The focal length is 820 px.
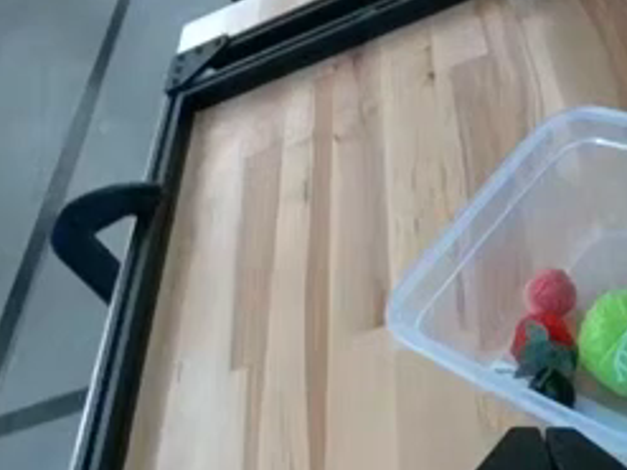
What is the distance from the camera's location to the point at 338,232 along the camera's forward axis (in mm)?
573

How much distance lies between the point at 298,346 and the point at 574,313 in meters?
0.172

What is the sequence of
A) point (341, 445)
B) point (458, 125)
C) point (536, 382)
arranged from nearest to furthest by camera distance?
1. point (536, 382)
2. point (341, 445)
3. point (458, 125)

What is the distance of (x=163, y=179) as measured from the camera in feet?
2.312

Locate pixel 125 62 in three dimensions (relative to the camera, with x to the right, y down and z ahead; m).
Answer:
(-0.663, -0.623, 3.314)

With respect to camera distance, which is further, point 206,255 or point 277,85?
point 277,85

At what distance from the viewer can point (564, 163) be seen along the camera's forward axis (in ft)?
1.397

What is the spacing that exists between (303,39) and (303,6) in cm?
5.4

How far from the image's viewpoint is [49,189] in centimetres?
291.2

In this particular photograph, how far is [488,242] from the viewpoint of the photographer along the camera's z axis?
416 mm

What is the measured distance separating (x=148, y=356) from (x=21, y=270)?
7.152 ft

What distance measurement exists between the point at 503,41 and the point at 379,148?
131mm

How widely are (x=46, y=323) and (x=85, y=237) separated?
1.793 metres

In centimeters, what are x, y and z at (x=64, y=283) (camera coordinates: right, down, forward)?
(-67.6, 14.4, 247.7)

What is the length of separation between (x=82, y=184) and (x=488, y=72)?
236.7 centimetres

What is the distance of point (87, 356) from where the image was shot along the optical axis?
218.7 cm

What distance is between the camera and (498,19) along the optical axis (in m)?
0.660

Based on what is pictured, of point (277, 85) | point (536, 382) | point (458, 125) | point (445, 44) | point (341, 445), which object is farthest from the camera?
point (277, 85)

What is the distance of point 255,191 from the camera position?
65.6cm

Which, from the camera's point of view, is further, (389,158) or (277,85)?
(277,85)

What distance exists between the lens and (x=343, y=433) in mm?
439

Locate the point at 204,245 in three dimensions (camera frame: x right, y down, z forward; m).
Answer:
(-0.077, 0.009, 0.639)

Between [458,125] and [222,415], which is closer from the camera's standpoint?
[222,415]
